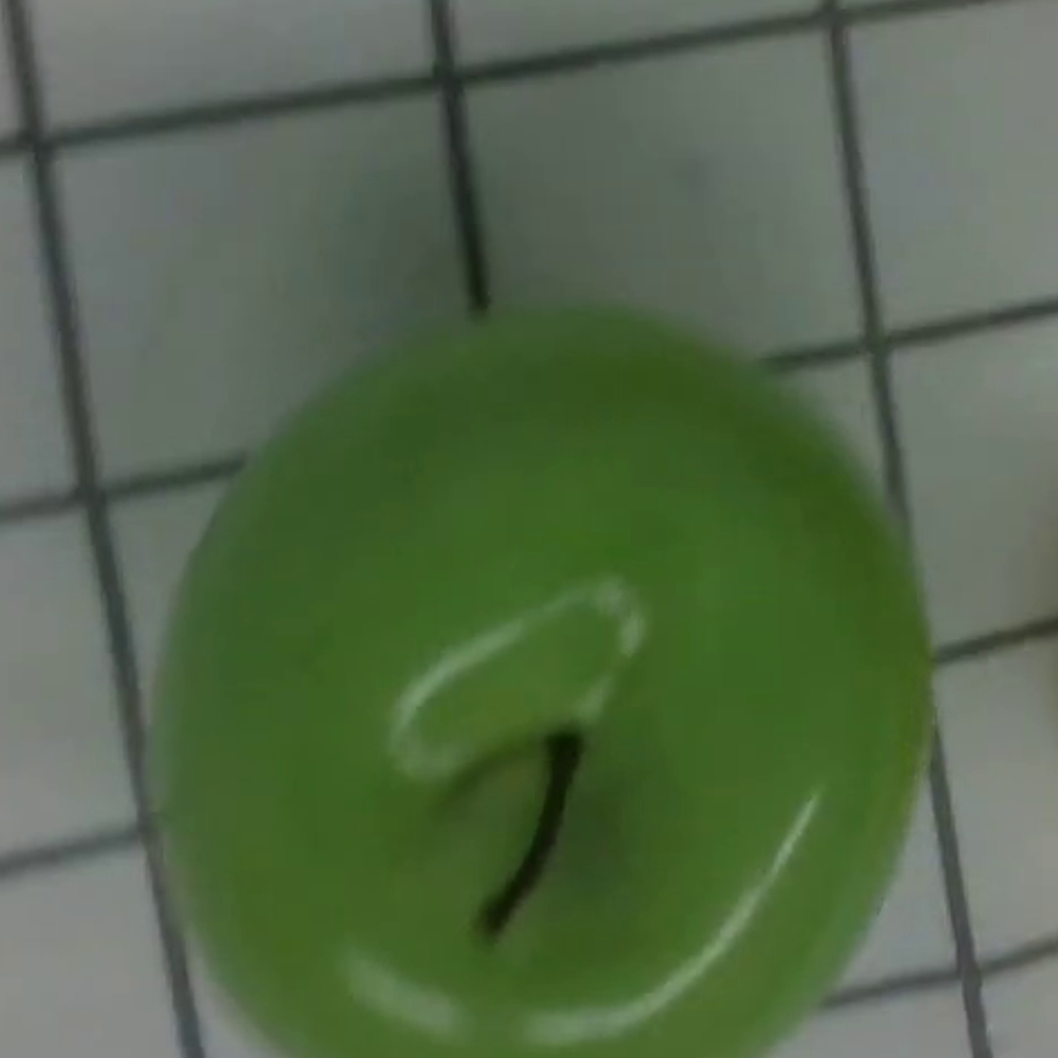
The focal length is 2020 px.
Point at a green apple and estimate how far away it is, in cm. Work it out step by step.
Pixel: (549, 676)
Edges: (176, 621), (904, 834)
Apparent size = √((904 − 176)² + (834 − 621)²) = 759 px
True size ≈ 7.3 cm
Depth = focal length × true size / apparent size = 2020 × 7.3 / 759 = 19.4 cm
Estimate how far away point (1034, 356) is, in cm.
25.7
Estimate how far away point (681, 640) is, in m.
0.184
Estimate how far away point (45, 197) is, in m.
0.235
